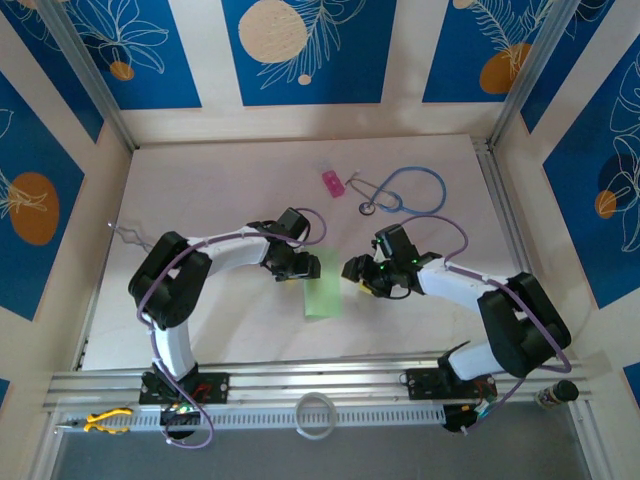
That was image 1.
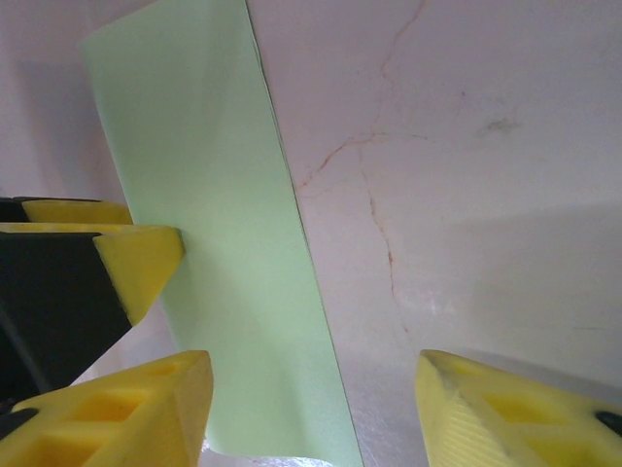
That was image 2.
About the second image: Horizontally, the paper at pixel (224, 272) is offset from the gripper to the left.
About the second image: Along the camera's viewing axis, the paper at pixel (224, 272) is 17.2 centimeters out.
